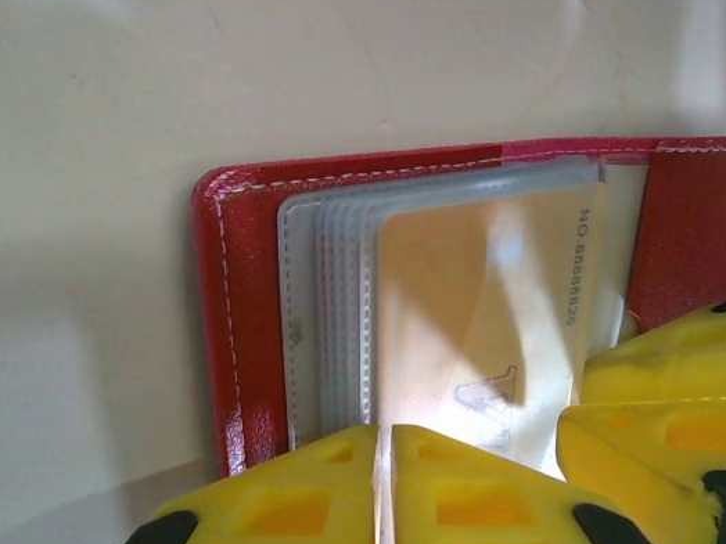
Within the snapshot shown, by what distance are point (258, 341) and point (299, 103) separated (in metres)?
0.036

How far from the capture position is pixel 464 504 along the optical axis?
0.072 meters

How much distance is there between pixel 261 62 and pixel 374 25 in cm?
2.0

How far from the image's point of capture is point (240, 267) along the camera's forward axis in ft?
0.254

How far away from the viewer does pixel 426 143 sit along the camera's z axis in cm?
9.5

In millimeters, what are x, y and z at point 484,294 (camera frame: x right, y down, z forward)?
(21, 4, 93)

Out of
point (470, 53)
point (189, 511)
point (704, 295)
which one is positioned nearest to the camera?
point (189, 511)

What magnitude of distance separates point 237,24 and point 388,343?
2.00 inches

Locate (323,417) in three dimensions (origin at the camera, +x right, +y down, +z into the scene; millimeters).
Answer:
(-6, 24, 91)

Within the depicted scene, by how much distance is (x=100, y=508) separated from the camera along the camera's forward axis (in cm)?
8.5

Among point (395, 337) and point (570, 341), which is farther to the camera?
point (570, 341)

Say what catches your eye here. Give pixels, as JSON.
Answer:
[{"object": "topmost clear sleeve", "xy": [327, 307]}]

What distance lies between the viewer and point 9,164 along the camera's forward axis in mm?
65

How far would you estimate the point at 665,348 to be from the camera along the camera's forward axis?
0.387 ft

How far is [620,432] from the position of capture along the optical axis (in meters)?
0.096

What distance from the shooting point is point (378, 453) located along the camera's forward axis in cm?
8.4

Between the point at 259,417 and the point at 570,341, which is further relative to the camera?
the point at 570,341
